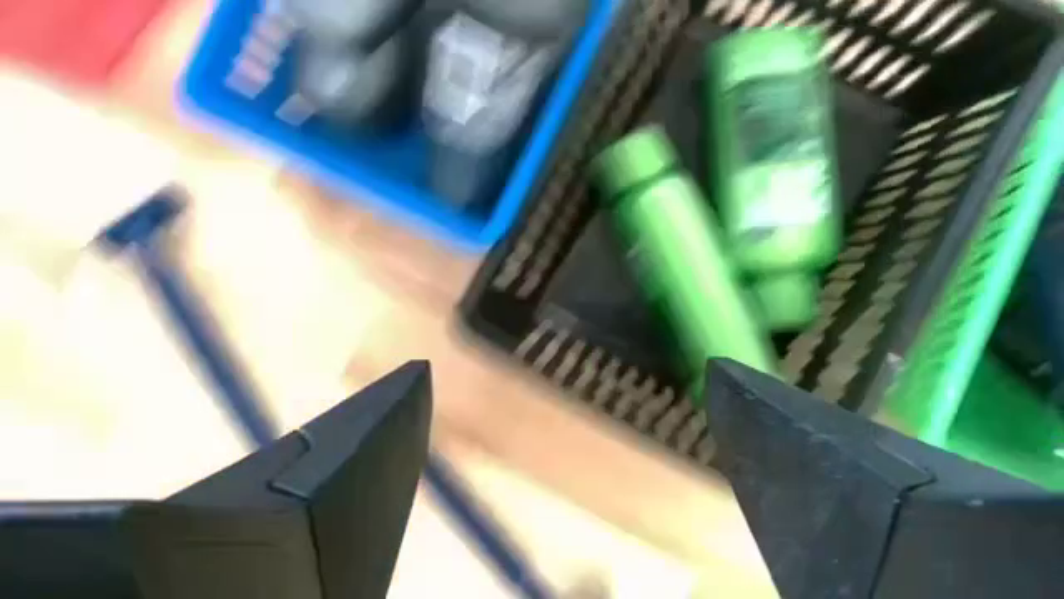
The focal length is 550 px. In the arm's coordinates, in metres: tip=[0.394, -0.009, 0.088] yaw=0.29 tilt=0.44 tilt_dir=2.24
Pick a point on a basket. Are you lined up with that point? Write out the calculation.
Basket: at (566, 316)
Going straight down, the gripper lands at: (598, 365)
Error right in the picture ≈ -0.014 m
Error up in the picture ≈ 0.016 m
Picture right, in the arm's axes = (cos(yaw), sin(yaw)) = (cos(0.29), sin(0.29)) = (0.958, 0.286)
Picture up, in the arm's axes = (-sin(yaw), cos(yaw)) = (-0.286, 0.958)
Move = error right * picture right + error up * picture up = -0.014 * (0.958, 0.286) + 0.016 * (-0.286, 0.958) = (-0.018, 0.011) m
New position = tip + move = (0.394, -0.009) + (-0.018, 0.011) = (0.376, 0.002) m
Length of the move = sqrt((-0.018)^2 + 0.011^2) = 0.021 m
Lined up (within 0.02 m)? 0.021 >= 0.02, so no
